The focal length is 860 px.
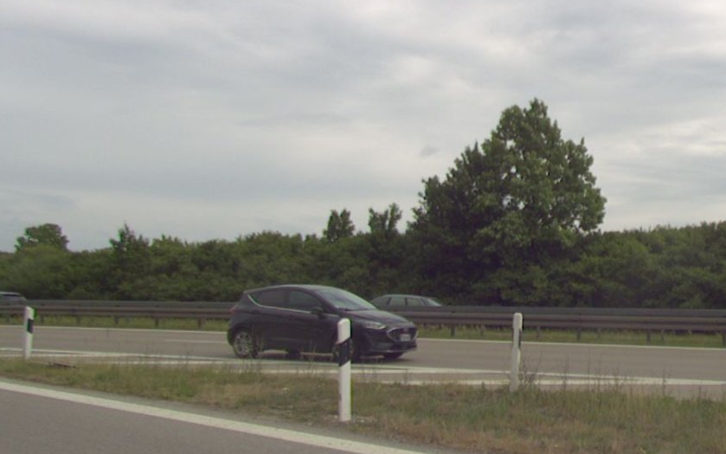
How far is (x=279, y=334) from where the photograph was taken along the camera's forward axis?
58.1ft

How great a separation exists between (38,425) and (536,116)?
4125 centimetres

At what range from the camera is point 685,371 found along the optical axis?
14363 mm

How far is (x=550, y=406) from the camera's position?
9.80 m

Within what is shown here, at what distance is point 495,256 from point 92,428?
40408mm

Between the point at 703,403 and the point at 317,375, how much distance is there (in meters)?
7.16

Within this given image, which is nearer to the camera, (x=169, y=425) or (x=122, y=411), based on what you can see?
(x=169, y=425)

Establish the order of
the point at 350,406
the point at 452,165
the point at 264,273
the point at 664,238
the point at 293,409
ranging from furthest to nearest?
the point at 264,273 > the point at 452,165 > the point at 664,238 > the point at 293,409 > the point at 350,406

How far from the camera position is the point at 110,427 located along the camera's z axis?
9.75 m

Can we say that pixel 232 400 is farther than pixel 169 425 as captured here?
Yes

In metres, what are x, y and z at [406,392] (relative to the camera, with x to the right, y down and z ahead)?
(0.59, 2.16, 11.62)

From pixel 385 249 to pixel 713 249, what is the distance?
20.3m

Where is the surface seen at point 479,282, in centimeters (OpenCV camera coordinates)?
(642, 295, 4700)

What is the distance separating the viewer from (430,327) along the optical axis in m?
25.2

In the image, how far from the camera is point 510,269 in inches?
1804

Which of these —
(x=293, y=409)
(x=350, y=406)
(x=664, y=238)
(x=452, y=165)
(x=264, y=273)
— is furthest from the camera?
(x=264, y=273)

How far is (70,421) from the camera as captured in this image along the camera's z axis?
33.8ft

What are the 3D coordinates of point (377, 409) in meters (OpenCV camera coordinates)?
(0.19, 2.09, 10.25)

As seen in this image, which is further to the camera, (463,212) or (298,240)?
(298,240)

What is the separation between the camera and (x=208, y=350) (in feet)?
60.2

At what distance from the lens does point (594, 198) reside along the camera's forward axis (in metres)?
46.2

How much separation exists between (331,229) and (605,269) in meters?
20.4

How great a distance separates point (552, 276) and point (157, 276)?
29.6 meters
